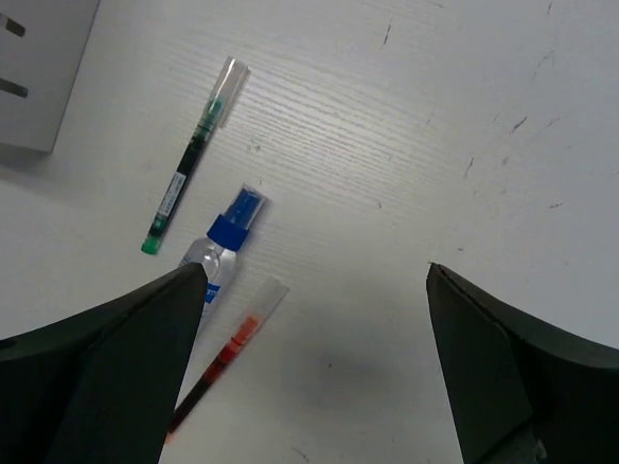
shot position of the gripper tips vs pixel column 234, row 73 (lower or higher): lower
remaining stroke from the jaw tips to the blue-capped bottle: 0.072 m
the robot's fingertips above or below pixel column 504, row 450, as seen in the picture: above
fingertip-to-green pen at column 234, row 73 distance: 0.186 m
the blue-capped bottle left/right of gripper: left
